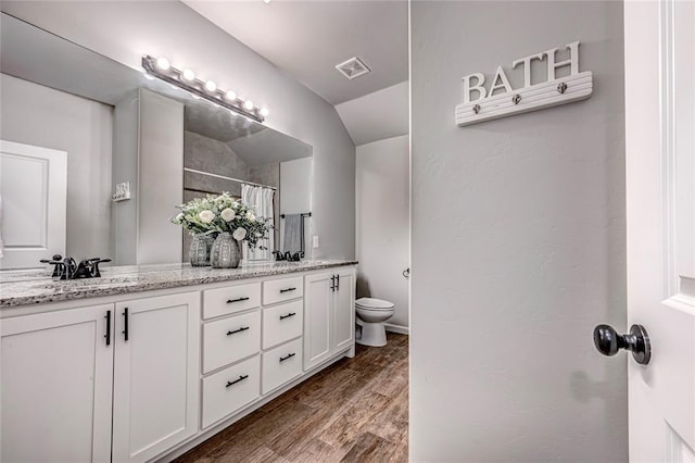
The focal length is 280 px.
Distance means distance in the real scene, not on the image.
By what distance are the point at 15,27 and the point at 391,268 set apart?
3155 millimetres

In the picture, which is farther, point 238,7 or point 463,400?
point 238,7

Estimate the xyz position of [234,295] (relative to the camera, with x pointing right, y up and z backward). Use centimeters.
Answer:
(-62, -35, -150)

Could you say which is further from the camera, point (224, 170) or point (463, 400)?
point (224, 170)

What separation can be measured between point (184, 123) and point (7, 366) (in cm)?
160

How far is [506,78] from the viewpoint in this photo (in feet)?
2.88

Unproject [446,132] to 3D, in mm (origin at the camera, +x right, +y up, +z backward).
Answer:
(349, 349, -970)

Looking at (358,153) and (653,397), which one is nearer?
(653,397)

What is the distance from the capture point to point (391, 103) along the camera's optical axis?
2.87 meters

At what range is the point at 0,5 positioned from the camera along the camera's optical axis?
1.22 m

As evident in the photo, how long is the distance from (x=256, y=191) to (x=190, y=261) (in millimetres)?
810

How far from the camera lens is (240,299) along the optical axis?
153cm

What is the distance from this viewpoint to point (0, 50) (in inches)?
49.4

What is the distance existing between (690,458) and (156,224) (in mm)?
2199

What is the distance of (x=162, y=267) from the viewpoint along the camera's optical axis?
1751 millimetres

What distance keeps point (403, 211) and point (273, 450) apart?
2453 mm

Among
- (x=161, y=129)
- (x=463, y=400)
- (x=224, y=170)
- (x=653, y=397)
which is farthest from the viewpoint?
(x=224, y=170)

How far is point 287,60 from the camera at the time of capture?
2367 millimetres

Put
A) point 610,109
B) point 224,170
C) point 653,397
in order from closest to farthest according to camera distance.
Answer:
point 653,397 < point 610,109 < point 224,170

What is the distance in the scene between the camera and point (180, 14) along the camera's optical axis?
1.82 meters

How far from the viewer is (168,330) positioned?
1.23 meters

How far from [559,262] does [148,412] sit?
1641 mm

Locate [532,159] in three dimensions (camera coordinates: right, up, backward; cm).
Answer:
(56, 22, -84)
